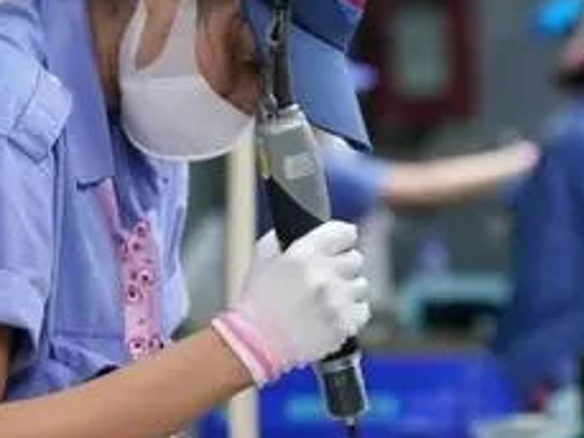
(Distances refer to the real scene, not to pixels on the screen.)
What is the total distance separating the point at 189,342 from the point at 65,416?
132mm

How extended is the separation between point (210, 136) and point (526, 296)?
5070 mm

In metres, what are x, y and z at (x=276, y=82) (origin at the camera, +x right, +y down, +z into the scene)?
(-0.01, -0.13, 2.60)

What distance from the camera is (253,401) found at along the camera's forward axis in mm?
4334

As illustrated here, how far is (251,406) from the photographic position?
4271mm

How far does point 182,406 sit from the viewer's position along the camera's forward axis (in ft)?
8.04

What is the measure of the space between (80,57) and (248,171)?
4.95 ft

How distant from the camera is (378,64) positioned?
11.0 meters

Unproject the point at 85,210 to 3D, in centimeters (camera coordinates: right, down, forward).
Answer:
(-20, -1, 269)

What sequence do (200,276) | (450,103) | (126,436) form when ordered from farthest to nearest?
1. (450,103)
2. (200,276)
3. (126,436)

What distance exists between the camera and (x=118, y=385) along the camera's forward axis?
245 centimetres

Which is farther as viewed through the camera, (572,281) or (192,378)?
(572,281)

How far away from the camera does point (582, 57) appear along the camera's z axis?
8000 millimetres

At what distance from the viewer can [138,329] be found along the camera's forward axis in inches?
110

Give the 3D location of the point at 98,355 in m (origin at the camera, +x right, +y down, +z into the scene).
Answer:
(-0.19, 0.13, 2.70)

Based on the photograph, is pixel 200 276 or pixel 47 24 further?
pixel 200 276

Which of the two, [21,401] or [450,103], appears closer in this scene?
[21,401]

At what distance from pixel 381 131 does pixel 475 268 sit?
949mm

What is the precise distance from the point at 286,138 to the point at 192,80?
19 centimetres

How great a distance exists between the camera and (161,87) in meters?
2.71

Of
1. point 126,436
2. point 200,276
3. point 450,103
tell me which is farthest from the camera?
point 450,103

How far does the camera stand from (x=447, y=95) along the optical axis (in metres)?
11.0

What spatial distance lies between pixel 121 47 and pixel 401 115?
325 inches
